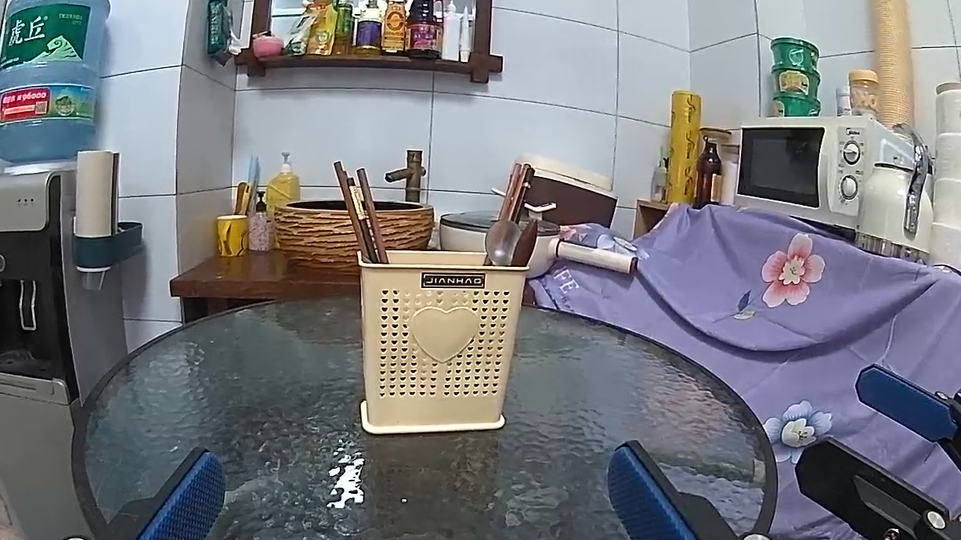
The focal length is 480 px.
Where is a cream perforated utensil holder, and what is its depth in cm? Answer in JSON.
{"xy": [438, 311], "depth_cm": 39.8}
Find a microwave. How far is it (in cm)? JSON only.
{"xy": [803, 167], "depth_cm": 80.1}
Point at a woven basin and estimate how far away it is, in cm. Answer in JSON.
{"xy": [311, 231], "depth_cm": 100.5}
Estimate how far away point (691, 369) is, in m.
0.60
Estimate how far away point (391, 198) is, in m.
1.40
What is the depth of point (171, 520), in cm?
8.4
